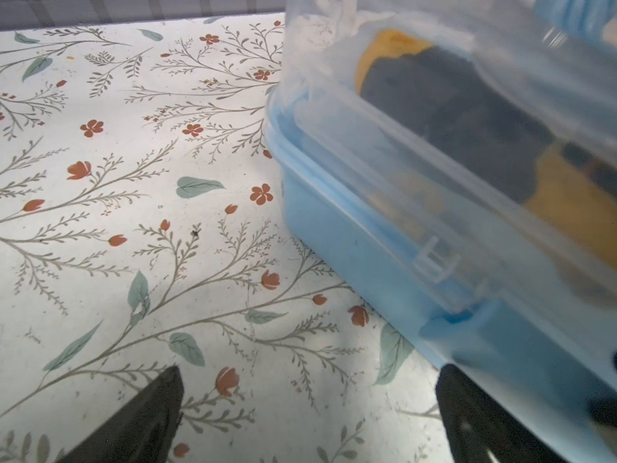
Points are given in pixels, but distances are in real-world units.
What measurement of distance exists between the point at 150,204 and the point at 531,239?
0.646ft

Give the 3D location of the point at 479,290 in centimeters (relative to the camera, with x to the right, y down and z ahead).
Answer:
(5.3, 1.7, 8.0)

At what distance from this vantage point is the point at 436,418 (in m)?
0.132

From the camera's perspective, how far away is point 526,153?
0.068 m

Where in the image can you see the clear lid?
(400, 132)

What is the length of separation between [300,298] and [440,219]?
0.312 feet

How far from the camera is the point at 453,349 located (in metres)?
0.090

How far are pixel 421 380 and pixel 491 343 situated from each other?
0.253ft

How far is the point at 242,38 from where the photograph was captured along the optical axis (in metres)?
0.277

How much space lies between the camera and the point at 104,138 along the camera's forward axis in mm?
197

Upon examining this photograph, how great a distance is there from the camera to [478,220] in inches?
2.97

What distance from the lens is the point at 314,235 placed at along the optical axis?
0.484 ft

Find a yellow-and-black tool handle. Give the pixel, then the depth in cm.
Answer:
(460,112), 7.4 cm

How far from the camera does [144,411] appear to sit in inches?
2.88

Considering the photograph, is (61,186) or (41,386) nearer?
(41,386)

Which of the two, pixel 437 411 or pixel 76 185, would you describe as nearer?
pixel 437 411

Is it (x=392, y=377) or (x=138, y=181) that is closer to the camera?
(x=392, y=377)

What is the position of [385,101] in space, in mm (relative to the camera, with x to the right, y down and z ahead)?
(25, -40, 86)

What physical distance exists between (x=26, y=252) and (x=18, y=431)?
8.8 cm
